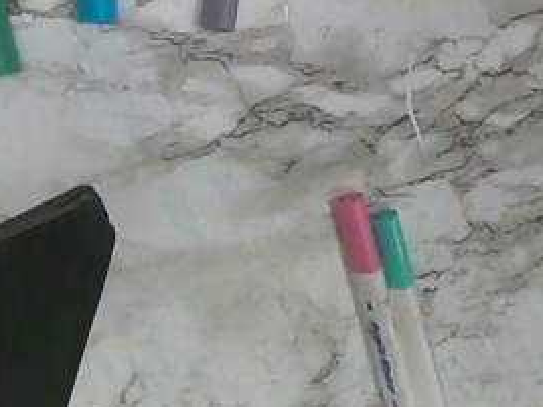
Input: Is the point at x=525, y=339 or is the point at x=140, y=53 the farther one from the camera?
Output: the point at x=525, y=339
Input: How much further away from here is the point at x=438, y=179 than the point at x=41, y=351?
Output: approx. 8.0 inches
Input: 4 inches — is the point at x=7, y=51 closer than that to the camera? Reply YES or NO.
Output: NO
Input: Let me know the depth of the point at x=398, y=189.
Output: approx. 12.7 inches
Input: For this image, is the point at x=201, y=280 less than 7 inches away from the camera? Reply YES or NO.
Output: NO
